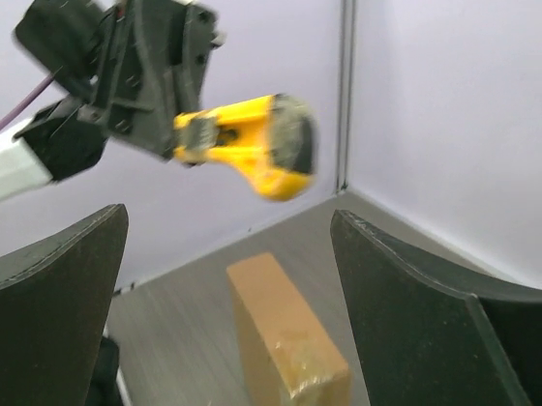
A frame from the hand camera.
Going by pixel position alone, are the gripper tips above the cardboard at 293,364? yes
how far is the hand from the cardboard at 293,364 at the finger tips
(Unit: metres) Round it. 0.27
